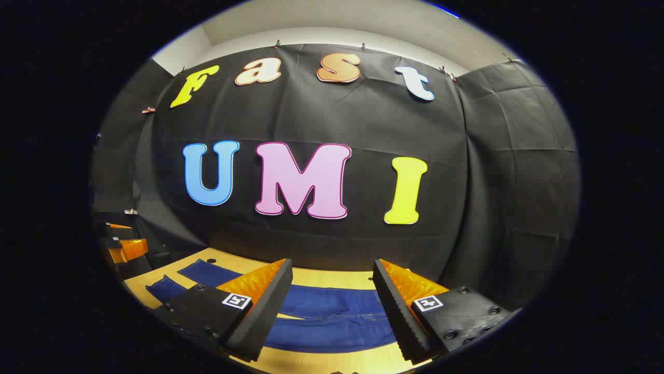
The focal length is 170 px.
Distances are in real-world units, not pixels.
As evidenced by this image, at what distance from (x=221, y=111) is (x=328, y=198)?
681 millimetres

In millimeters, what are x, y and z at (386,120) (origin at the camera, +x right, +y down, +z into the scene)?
(226, -341, 623)

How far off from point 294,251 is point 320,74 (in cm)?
93.5

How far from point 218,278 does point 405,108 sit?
1.161 metres

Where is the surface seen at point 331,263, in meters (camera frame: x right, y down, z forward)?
(-0.008, 0.364, 0.678)

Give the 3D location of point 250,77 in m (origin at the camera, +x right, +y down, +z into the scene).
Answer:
(-0.416, -0.653, 0.572)

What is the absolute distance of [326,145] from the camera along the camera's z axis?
60.2 cm

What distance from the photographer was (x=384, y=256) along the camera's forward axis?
678mm

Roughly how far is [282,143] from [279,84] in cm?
34.2

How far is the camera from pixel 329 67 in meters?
0.609

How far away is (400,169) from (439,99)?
566 mm

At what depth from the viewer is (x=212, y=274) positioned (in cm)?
47.3

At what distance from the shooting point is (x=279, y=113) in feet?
1.916

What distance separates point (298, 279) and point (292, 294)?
0.399 ft

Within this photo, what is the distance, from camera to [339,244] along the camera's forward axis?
26.04 inches

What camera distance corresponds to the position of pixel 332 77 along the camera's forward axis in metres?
0.615

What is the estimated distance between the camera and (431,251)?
0.688 m

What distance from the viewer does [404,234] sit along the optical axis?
665mm
